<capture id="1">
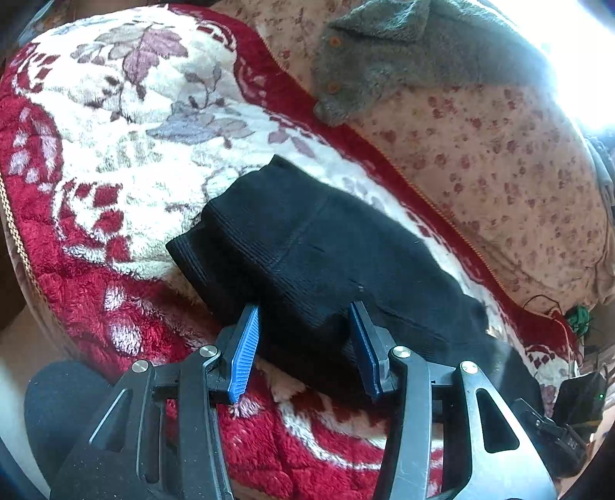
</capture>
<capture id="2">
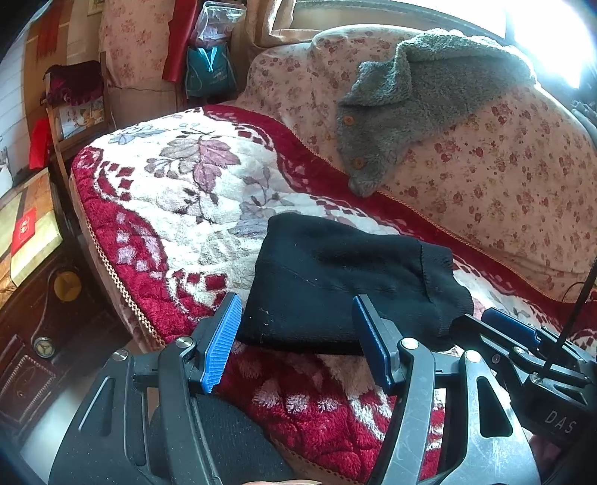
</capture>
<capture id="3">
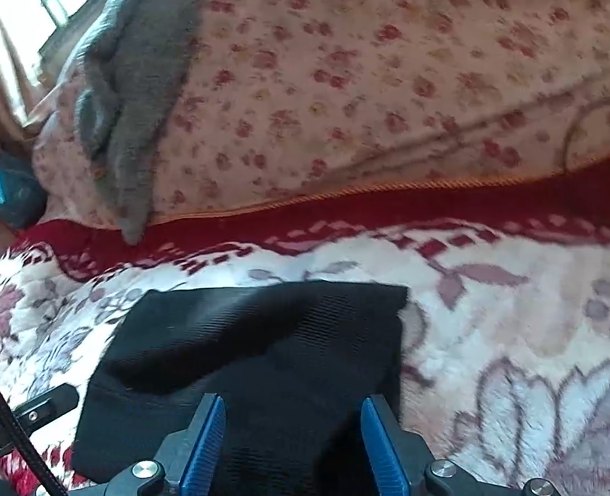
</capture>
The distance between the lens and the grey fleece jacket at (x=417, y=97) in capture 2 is 0.41 metres.
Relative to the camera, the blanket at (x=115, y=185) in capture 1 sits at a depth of 0.15 metres.
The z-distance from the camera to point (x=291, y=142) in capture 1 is 0.29 metres.
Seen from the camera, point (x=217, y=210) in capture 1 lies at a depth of 0.12 metres.
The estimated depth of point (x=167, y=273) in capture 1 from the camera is 0.13 metres.
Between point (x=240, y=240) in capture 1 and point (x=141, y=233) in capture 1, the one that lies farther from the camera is point (x=141, y=233) in capture 1.
